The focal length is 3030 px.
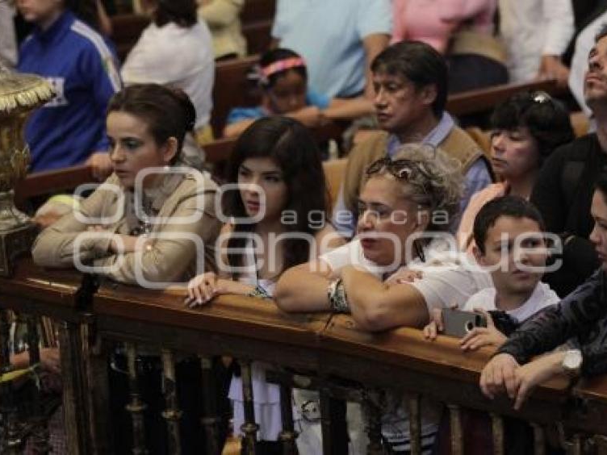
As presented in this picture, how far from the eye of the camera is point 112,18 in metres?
17.2

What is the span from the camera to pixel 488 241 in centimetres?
716

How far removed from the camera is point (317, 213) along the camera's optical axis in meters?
8.32

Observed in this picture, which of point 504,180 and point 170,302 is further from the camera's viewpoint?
point 504,180

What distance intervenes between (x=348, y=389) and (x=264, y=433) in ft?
2.79

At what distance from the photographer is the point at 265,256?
27.0ft

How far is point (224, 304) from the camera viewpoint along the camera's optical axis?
7277 millimetres

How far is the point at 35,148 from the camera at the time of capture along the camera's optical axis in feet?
40.2

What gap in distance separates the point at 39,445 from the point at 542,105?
1827 millimetres

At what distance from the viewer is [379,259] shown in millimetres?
7598

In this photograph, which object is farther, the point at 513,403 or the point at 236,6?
the point at 236,6

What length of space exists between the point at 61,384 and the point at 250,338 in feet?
3.78

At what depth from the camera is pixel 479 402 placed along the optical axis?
20.9 ft

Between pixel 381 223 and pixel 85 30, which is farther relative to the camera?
pixel 85 30

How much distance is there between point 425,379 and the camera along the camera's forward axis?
21.5ft

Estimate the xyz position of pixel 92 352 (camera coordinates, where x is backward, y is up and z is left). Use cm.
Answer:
(-789, -32, 55)

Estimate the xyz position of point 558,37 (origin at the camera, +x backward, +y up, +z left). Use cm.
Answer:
(-1349, 85, -113)

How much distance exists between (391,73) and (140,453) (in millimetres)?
2404

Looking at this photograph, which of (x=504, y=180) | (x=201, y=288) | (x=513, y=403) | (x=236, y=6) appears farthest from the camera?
(x=236, y=6)

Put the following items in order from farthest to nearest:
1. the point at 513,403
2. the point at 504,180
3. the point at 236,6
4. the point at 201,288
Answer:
the point at 236,6 > the point at 504,180 > the point at 201,288 > the point at 513,403

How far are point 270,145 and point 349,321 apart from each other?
1.45 m

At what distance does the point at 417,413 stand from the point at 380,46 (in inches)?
265

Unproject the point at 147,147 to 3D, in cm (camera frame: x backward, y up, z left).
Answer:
(-844, 22, 43)
